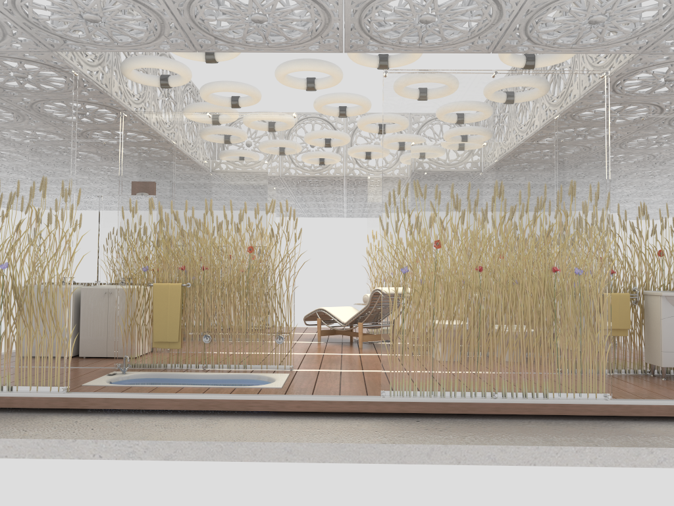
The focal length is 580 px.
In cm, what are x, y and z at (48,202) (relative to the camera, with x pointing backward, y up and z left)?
(-468, 40, 231)

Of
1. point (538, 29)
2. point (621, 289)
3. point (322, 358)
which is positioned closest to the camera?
point (538, 29)

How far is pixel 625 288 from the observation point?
5821 mm

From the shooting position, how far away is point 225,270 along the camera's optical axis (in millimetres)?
5887

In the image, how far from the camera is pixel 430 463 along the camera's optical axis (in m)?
3.88

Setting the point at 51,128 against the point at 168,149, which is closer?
the point at 51,128

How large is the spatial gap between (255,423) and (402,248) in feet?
5.76

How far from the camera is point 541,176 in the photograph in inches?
182

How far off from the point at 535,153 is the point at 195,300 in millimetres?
3486

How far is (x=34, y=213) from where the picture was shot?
15.3ft

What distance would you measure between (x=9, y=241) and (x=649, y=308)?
5.81 metres

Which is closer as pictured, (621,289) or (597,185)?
(597,185)

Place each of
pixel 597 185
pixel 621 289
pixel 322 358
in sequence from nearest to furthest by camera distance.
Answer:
1. pixel 597 185
2. pixel 621 289
3. pixel 322 358

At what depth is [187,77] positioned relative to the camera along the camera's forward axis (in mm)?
6085

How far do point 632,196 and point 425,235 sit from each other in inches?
103

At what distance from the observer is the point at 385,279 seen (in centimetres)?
461

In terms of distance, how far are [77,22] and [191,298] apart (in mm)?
2710

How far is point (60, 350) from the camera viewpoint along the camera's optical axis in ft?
15.2

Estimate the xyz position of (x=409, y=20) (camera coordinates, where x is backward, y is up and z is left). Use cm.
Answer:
(-421, 167, -52)

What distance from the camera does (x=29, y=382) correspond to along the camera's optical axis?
4.62 metres

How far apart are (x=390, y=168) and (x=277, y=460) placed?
7.67 ft

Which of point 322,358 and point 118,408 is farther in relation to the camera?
point 322,358

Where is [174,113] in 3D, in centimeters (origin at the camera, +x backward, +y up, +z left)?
(-596, 142, 166)
